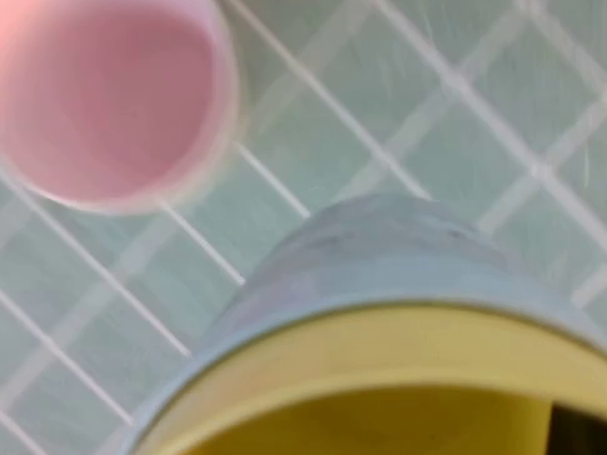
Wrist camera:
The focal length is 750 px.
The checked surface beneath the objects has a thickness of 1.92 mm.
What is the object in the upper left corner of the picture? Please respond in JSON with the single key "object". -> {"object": "pink cup"}
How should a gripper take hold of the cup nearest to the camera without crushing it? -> Grip the rim gently
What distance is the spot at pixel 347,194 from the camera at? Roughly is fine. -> 0.33 m.
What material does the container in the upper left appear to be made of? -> Plastic, apparently
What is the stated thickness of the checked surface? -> 1.92 mm
